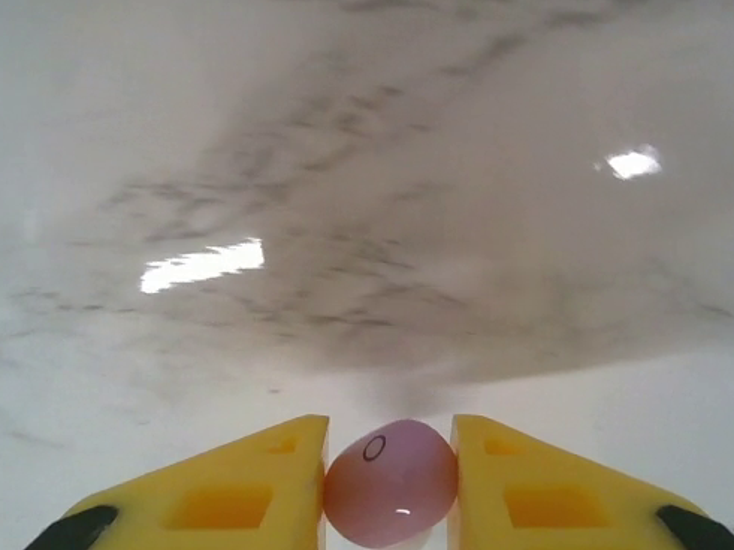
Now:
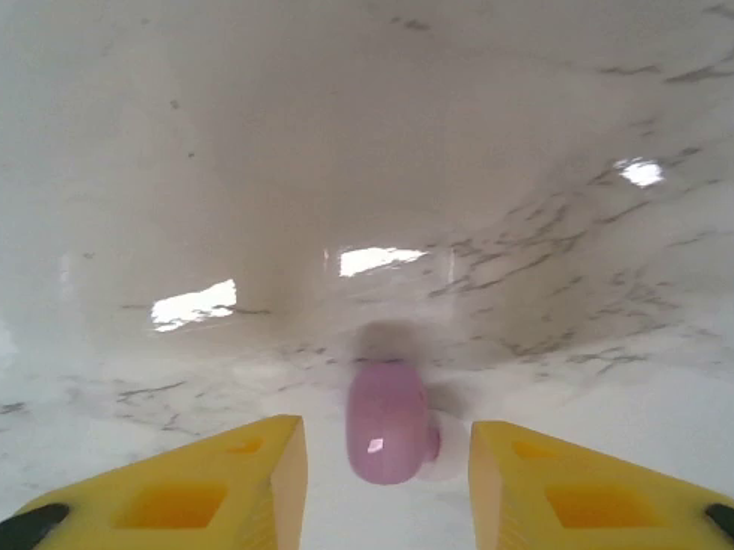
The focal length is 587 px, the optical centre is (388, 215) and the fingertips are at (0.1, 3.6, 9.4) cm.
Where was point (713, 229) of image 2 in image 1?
[433, 183]
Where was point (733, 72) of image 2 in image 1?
[420, 1]
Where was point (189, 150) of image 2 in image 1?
out of view
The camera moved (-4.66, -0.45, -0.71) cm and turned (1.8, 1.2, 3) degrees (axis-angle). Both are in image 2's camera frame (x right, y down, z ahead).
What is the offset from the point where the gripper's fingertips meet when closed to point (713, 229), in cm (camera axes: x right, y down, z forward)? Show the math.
Match in image 1: (433, 183)
Lens distortion: small
Corrected for the turn = (433, 183) rotated by (-1.8, -1.2, -3) degrees = (419, 200)
Parallax in x = 419 - 713 = -294 px
Pixels from centre = 419 - 388 = 31 px
Depth = (focal length · move right - pixels from centre · move ahead) / parallax = (587 · (-4.66) - 31 · (-0.71)) / (-294) = (-2735.42 - (-22.01)) / (-294) = -2713.41 / (-294) = 9.2 cm
Right of the camera = (x - centre x) · depth / focal length = (713 - 388) · 9.2 / 587 = 5.1 cm
Down from the camera = (y - centre y) · depth / focal length = (229 - 215) · 9.2 / 587 = 0.2 cm
Offset = (right, down, depth) - fingertips = (5.1, 0.2, 9.2) - (0.1, 3.6, 9.4) = (5.0, -3.4, -0.2) cm
Would closing now pinch that exact spot? no
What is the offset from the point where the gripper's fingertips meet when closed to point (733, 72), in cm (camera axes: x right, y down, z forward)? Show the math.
Match in image 1: (420, 1)
Lens distortion: small
Corrected for the turn = (420, 1) rotated by (-1.8, -1.2, -3) degrees = (397, 21)
Parallax in x = 397 - 733 = -336 px
Pixels from centre = 397 - 388 = 9 px
Depth = (focal length · move right - pixels from centre · move ahead) / parallax = (587 · (-4.66) - 9 · (-0.71)) / (-336) = (-2735.42 - (-6.39)) / (-336) = -2729.03 / (-336) = 8.1 cm
Right of the camera = (x - centre x) · depth / focal length = (733 - 388) · 8.1 / 587 = 4.8 cm
Down from the camera = (y - centre y) · depth / focal length = (72 - 215) · 8.1 / 587 = -2.0 cm
Offset = (right, down, depth) - fingertips = (4.8, -2.0, 8.1) - (0.1, 3.6, 9.4) = (4.7, -5.6, -1.3) cm
Would closing now pinch that exact spot? no
